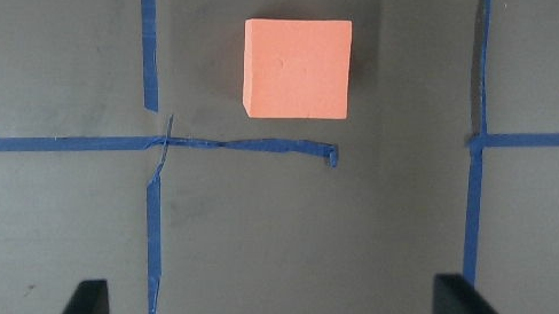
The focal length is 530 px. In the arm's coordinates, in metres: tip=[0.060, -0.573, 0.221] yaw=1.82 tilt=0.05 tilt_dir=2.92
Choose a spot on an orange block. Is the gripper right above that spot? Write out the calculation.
Orange block: pixel (296, 59)
Where the gripper would land: (241, 157)
Gap right in the picture ~ 0.032 m
Gap up in the picture ~ 0.070 m
Picture right, in the arm's axes = (cos(yaw), sin(yaw)) = (cos(1.82), sin(1.82)) = (-0.247, 0.969)
Picture up, in the arm's axes = (-sin(yaw), cos(yaw)) = (-0.969, -0.247)
Move = gap right * picture right + gap up * picture up = 0.032 * (-0.247, 0.969) + 0.070 * (-0.969, -0.247) = (-0.076, 0.014) m
Target = tip + move = (0.060, -0.573) + (-0.076, 0.014) = (-0.016, -0.559) m
Distance to move = sqrt((-0.076)**2 + 0.014**2) = 0.077 m
Lined up (within 0.02 m)? 0.077 >= 0.02, so no
